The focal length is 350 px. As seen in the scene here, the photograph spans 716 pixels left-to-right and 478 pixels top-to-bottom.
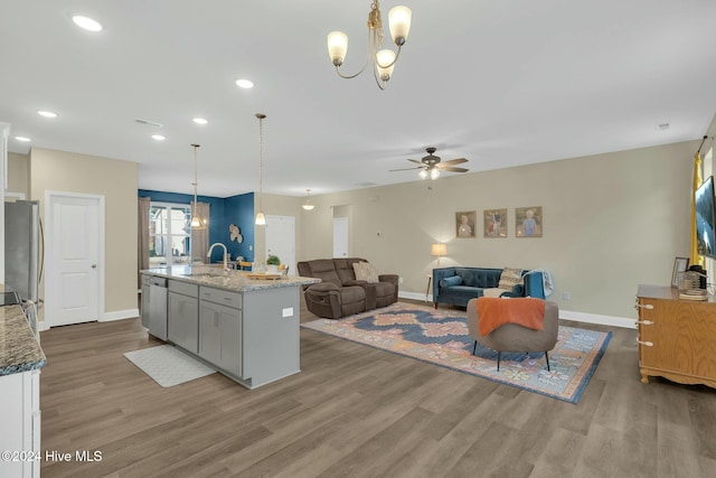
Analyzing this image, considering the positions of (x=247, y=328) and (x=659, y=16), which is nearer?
(x=659, y=16)

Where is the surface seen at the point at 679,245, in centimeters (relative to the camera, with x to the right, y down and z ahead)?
(446, 9, 480)

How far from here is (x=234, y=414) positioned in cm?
262

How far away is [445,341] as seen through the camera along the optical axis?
4.41 metres

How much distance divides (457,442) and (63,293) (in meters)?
5.98

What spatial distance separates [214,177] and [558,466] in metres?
7.34

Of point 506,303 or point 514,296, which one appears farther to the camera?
point 514,296

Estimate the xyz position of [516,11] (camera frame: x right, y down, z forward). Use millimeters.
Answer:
(967, -1387, 2115)

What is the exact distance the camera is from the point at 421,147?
5.12 metres

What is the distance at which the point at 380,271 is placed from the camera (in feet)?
27.7

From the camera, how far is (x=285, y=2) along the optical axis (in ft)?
6.68

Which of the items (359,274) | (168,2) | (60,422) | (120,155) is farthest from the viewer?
(359,274)

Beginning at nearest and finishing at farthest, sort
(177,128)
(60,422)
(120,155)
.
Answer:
(60,422)
(177,128)
(120,155)

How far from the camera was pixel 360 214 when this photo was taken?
8.91 meters

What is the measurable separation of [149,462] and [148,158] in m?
5.10

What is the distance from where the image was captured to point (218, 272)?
431 centimetres

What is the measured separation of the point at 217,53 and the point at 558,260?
5.72 metres

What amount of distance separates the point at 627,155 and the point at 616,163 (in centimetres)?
17

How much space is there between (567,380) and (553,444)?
122cm

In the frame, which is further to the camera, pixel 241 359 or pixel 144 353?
pixel 144 353

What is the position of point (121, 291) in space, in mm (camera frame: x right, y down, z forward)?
(-3968, 882, 5809)

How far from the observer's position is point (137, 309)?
5.98 meters

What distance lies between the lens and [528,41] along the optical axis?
7.97 ft
